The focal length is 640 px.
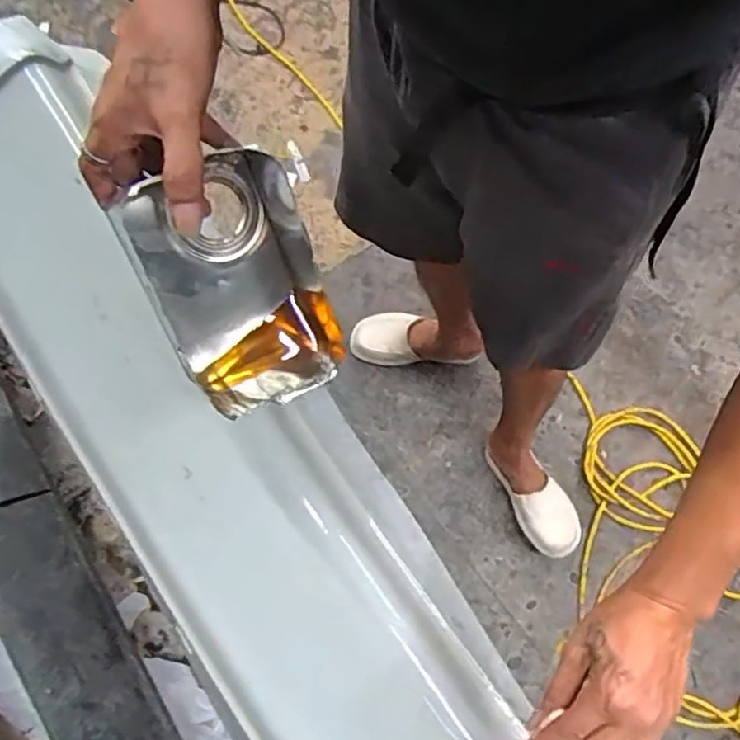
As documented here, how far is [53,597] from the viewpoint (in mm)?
852

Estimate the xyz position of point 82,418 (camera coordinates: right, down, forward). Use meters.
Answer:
(-0.297, 0.053, 0.667)

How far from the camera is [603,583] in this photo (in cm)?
124.7

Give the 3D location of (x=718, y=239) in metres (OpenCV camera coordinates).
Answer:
(0.765, -0.281, 1.415)

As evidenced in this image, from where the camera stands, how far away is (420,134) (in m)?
0.580

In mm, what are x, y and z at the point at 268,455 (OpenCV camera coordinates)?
(-106, 93, 676)

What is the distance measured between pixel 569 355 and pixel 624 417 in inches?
22.50

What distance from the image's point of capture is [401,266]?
143.7cm

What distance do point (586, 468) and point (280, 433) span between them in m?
0.809

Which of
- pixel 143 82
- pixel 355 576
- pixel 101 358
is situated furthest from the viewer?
pixel 101 358

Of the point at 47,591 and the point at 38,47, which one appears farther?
the point at 47,591

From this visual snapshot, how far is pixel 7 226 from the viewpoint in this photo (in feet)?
2.438

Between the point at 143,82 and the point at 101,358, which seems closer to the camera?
the point at 143,82

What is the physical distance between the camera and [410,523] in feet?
2.374

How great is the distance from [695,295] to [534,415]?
590mm

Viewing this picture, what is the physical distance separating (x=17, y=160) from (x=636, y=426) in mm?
1159

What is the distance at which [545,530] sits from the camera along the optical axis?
116.3 centimetres

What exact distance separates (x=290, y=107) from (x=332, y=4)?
299mm

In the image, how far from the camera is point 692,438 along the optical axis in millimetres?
1303

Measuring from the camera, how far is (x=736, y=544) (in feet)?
1.335

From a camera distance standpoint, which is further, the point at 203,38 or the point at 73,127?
the point at 73,127

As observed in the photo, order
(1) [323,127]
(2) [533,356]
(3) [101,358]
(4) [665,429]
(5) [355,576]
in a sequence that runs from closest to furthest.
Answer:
(5) [355,576], (3) [101,358], (2) [533,356], (4) [665,429], (1) [323,127]

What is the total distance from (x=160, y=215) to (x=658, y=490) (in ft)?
3.787
